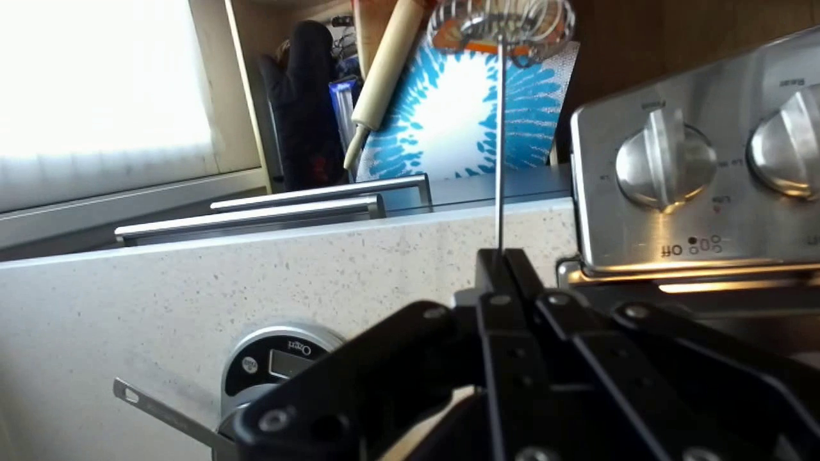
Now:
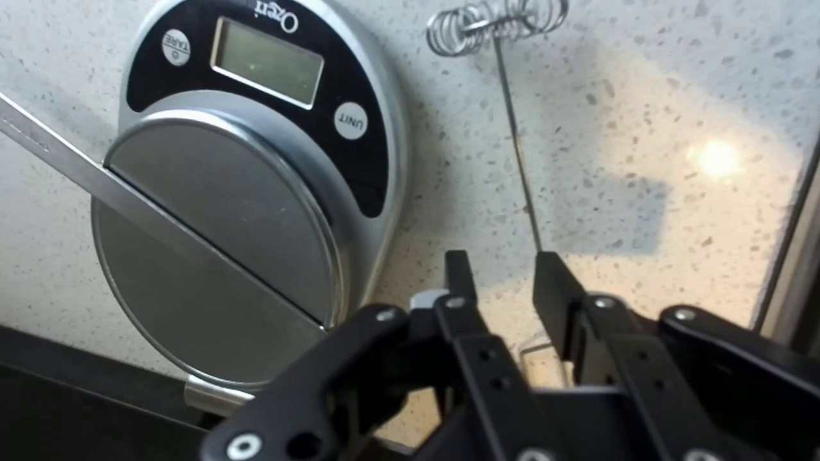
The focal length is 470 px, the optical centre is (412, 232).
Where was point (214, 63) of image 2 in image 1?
[270, 370]
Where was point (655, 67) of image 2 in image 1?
hidden
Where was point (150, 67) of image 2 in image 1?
[237, 375]
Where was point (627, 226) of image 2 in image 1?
hidden
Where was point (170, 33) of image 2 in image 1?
[246, 358]
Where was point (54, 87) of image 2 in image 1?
[176, 376]
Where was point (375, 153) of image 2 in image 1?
hidden
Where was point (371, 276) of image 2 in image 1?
out of view
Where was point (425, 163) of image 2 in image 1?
hidden
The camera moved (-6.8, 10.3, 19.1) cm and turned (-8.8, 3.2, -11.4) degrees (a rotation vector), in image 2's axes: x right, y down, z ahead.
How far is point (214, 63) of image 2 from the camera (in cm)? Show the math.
Match in image 1: (270, 370)
Lens distortion: small
Without the rotation = (270, 370) rotated by (8.8, -3.2, 11.4) degrees = (228, 264)
Shift in y = 264 - 63 = 201 px
Pixels from centre = 264 - 232 = 32 px
Depth = (focal length * move down - pixels from centre * move ahead) / shift = (470 * 10.3 - 32 * 19.1) / 201 = (4841 - 611.2) / 201 = 4229.8 / 201 = 21.0 cm
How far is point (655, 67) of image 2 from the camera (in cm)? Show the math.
Match in image 1: hidden, so can't triangulate
Depth by eye ≈ 17.6 cm
